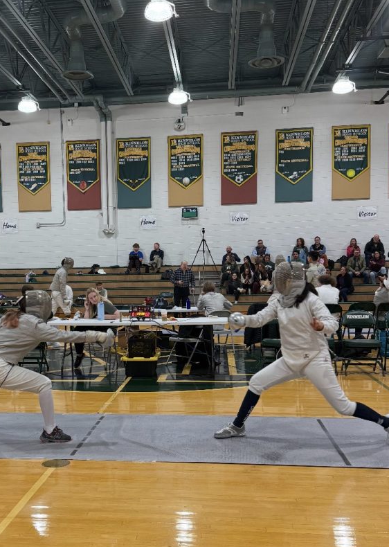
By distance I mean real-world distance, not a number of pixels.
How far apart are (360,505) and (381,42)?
1416 centimetres

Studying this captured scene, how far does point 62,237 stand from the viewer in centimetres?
1712

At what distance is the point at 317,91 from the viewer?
16.6 metres

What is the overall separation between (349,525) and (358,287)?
42.0 feet

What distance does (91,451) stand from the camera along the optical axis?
4.36 metres

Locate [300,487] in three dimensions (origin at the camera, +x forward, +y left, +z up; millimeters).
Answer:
(3665, -778, -1572)

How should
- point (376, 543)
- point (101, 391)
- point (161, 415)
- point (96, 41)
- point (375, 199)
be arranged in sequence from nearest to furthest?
point (376, 543), point (161, 415), point (101, 391), point (96, 41), point (375, 199)

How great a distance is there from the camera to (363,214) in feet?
53.9

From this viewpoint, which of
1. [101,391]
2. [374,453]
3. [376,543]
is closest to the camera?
[376,543]

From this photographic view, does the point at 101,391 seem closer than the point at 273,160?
Yes

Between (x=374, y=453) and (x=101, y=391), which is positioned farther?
(x=101, y=391)

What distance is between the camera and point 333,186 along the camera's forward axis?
54.0ft

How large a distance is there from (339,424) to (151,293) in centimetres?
1091

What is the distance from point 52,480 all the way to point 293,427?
8.05 feet

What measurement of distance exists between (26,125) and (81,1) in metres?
7.93

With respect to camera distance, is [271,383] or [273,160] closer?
[271,383]

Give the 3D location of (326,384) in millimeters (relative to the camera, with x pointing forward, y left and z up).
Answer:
(4359, -1138, -966)

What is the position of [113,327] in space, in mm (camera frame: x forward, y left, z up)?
(7780, 1284, -849)

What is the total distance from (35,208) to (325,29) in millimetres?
10606

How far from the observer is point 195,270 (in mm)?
16613

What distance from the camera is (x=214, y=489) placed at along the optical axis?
11.8 feet

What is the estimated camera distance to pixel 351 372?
803cm

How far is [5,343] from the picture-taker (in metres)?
4.50
